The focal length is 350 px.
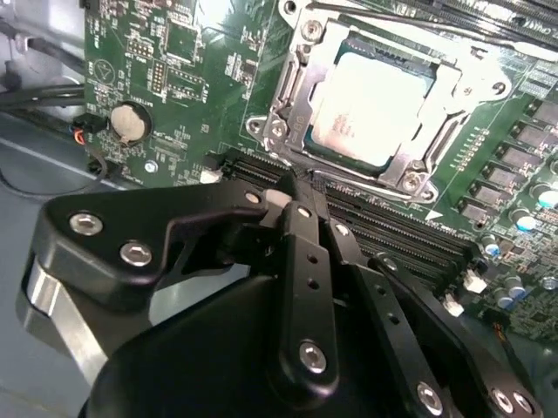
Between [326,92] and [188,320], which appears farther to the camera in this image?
[326,92]

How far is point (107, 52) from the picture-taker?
0.568ft

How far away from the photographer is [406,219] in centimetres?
18.3

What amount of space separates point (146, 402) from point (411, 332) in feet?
0.20

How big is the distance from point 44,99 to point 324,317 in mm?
216

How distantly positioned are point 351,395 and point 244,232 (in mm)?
54

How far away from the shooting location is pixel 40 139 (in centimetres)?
21.8

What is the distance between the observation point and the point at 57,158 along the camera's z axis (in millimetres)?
210

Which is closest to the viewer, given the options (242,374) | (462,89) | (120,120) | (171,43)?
(242,374)

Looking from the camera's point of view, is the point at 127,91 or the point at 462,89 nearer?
the point at 462,89

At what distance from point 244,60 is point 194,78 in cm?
2.8

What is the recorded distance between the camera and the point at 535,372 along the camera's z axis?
18.4 cm

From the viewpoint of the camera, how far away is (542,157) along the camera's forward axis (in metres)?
0.15

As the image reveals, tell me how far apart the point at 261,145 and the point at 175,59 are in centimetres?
5.9

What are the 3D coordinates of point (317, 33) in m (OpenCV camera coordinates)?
(0.017, -0.072, 0.143)

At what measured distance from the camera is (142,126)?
0.18m

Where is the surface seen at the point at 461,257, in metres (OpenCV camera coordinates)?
(0.097, 0.026, 0.182)

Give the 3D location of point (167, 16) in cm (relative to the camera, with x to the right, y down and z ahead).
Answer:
(-5.0, -8.8, 15.8)

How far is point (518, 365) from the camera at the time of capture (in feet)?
0.60

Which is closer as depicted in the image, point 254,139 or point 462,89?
point 462,89

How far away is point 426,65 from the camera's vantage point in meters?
0.14

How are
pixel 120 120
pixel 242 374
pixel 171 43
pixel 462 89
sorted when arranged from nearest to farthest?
pixel 242 374 < pixel 462 89 < pixel 171 43 < pixel 120 120

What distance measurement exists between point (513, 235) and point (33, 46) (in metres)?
0.28
